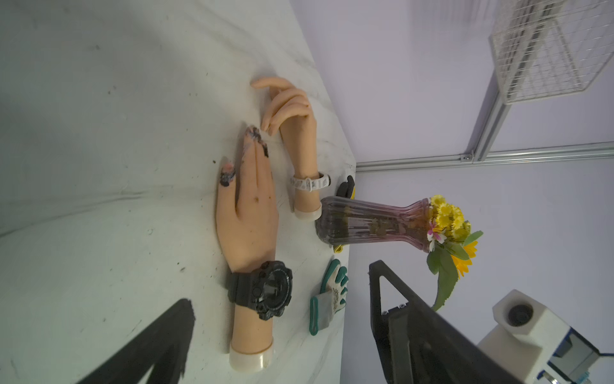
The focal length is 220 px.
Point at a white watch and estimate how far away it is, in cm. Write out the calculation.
Location: (303, 184)
Edge pixels: (293, 185), (330, 179)
Span in the image = √((330 − 293)² + (185 − 179)²) = 37 px
Physical span ≈ 5.9 cm
Depth = focal length × physical span ÷ span in the image = 220 × 5.9 ÷ 37 = 35.1 cm
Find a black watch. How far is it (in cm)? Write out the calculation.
Location: (261, 290)
Edge pixels: (228, 290), (291, 290)
Span in the image = 291 − 228 = 63 px
Physical span ≈ 6.7 cm
Depth = focal length × physical span ÷ span in the image = 220 × 6.7 ÷ 63 = 23.4 cm
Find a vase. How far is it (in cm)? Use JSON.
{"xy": [352, 221], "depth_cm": 45.9}
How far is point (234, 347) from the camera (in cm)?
23.1
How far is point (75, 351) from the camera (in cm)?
13.5
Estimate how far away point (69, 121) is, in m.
0.134
